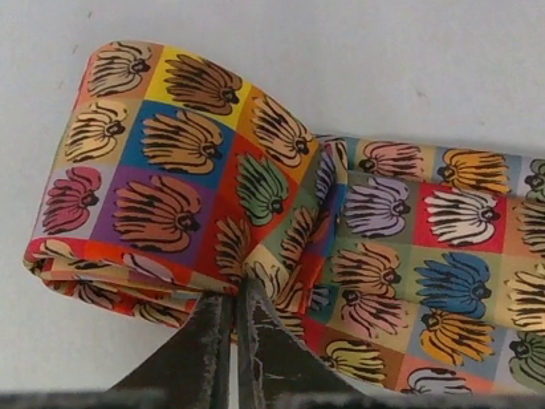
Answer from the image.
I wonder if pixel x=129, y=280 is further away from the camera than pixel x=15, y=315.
No.

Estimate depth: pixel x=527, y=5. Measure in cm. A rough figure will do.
18

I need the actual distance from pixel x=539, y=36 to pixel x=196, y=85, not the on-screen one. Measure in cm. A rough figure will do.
10

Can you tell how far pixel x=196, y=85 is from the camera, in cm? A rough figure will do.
14

